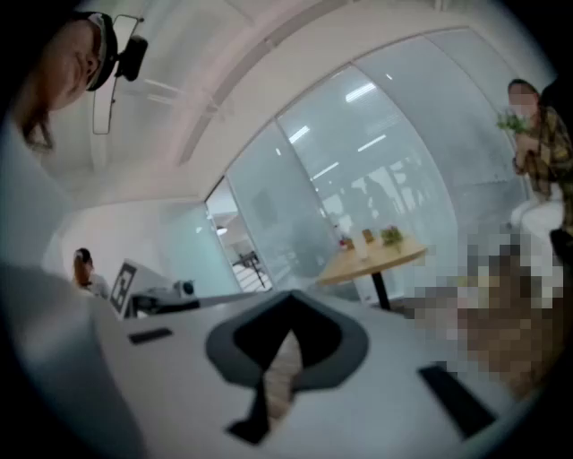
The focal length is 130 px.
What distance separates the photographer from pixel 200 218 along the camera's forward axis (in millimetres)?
2251

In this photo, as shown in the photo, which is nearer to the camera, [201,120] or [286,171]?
[286,171]

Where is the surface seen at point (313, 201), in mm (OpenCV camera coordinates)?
(247, -245, 1287)

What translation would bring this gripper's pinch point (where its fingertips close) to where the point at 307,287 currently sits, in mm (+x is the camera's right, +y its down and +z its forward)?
(229, 655, 1378)

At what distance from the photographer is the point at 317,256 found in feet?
4.471

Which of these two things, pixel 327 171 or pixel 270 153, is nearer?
pixel 327 171

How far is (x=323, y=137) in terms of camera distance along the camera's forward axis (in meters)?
1.119

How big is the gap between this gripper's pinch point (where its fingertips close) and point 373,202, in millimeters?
1195

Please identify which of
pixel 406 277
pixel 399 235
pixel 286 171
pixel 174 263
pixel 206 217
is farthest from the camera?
pixel 206 217

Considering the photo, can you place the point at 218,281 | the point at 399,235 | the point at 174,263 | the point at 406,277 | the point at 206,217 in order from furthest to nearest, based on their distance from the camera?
the point at 206,217, the point at 218,281, the point at 174,263, the point at 406,277, the point at 399,235

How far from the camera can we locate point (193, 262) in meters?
1.876

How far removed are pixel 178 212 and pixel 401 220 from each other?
305.2cm

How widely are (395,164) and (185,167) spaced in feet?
11.557

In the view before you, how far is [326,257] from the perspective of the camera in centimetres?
131.2

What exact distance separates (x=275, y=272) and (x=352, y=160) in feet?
5.025

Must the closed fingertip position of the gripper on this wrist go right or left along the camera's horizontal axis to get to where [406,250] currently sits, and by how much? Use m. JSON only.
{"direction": "right", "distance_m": 0.580}

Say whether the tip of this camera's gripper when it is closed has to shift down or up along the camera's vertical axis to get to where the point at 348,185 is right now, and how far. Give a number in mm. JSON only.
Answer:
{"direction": "up", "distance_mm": 417}

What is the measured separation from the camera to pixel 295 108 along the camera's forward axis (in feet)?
3.892

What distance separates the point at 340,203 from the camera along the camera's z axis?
3.839 feet

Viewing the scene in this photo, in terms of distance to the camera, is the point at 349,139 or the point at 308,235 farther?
the point at 308,235

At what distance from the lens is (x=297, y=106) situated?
1.163 meters

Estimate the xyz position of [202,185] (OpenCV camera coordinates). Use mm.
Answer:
(-1651, -797, 2291)

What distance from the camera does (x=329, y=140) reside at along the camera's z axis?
3.590ft

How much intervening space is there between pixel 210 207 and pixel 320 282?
2.578 metres

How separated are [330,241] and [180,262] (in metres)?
2.166

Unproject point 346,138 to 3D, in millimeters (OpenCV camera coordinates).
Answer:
(516, -776, 1014)

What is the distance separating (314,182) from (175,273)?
2269 millimetres
